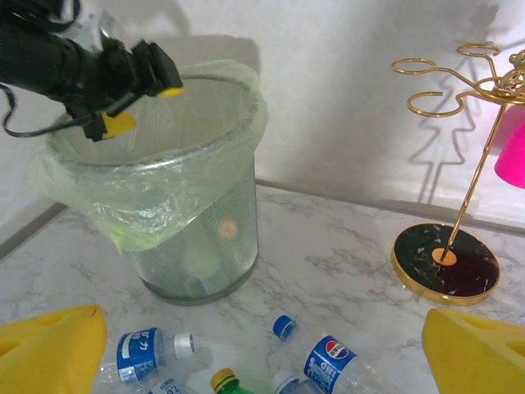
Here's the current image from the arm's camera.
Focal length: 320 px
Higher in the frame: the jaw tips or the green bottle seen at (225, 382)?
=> The jaw tips are higher in the frame.
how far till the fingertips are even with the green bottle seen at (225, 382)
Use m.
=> Roughly 0.184 m ahead of the tips.
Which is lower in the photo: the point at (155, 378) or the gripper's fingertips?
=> In the photo, the point at (155, 378) appears lower than the gripper's fingertips.
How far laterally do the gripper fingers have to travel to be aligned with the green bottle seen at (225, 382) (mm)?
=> That's 46 mm to the left.
